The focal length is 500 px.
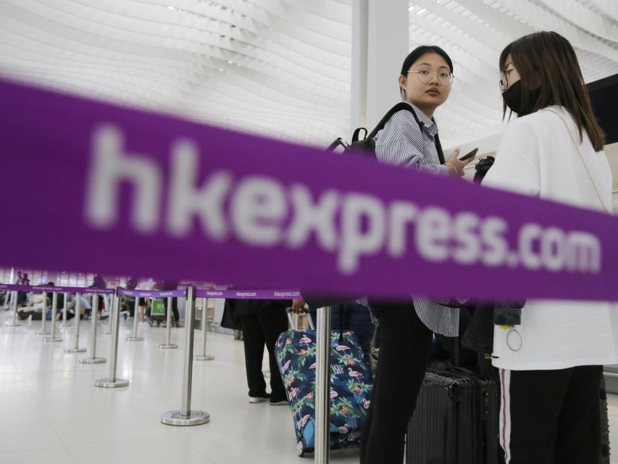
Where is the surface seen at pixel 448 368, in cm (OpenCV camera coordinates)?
(57, 56, 206)

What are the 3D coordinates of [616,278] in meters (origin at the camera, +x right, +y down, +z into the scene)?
(0.49, 0.07, 0.79)

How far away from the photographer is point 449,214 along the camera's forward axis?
1.80 feet

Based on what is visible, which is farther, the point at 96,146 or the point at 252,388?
the point at 252,388

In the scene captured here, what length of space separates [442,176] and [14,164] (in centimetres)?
40

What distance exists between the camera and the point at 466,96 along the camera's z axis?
14824mm

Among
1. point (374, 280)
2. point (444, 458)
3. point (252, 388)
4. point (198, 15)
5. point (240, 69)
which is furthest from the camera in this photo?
point (240, 69)

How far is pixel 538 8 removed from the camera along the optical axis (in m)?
10.1

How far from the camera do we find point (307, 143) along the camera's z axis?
0.49 metres

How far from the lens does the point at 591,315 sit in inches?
40.5

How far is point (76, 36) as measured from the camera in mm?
11196

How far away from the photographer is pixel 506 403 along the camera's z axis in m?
1.11

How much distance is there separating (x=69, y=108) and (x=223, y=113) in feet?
55.5

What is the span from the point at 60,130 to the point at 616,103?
2.68 m

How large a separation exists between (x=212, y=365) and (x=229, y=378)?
0.95 m

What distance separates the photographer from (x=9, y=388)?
3746 millimetres

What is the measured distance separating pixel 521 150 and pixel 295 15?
10.3m

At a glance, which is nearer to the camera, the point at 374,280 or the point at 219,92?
the point at 374,280

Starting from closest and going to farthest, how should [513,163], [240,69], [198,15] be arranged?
[513,163], [198,15], [240,69]

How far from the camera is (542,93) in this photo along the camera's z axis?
121 cm

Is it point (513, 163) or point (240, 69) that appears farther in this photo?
point (240, 69)

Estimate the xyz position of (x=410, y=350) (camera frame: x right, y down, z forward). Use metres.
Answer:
(0.25, 0.29, 1.22)

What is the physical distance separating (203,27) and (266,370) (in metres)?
8.40
